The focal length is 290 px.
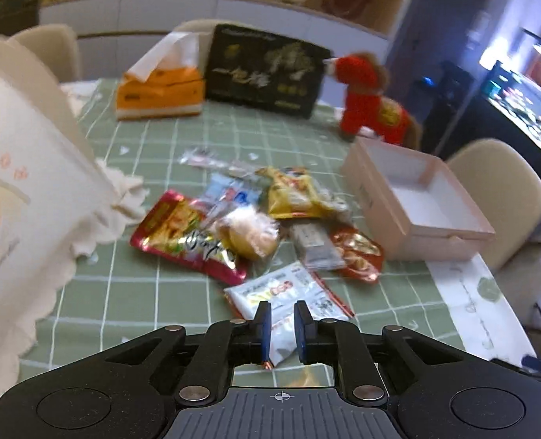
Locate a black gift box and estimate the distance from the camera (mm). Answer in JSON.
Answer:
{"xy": [268, 75], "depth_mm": 533}

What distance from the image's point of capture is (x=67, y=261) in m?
0.246

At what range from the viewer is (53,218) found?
0.231 m

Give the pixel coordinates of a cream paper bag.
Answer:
(12, 197)

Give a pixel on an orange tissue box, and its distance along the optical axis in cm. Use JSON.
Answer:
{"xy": [161, 91], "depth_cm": 43.8}

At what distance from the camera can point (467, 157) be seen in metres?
0.838

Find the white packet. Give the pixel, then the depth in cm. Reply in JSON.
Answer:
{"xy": [283, 295], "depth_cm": 26.8}

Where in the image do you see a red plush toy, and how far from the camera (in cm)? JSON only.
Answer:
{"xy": [374, 102], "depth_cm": 52.5}

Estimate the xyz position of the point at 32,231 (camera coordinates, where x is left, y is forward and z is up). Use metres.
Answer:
(0.221, 0.208, -0.007)

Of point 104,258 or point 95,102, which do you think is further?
point 95,102

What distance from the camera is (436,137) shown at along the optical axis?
2.077 metres

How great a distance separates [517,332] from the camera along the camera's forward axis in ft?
0.966

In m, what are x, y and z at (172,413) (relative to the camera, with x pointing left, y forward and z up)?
(0.022, 0.052, -0.042)

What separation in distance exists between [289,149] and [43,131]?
370 millimetres

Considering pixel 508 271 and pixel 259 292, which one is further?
pixel 508 271

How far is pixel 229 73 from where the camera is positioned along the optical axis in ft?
1.732

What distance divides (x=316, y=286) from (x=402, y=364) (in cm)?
21.6

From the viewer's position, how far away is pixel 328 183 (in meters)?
0.443

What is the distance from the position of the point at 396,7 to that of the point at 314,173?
129.0cm

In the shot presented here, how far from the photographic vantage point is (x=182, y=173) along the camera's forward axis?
1.249 feet

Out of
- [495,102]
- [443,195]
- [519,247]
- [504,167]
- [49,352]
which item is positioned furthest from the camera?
[495,102]

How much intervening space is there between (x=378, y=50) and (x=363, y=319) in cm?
141.0
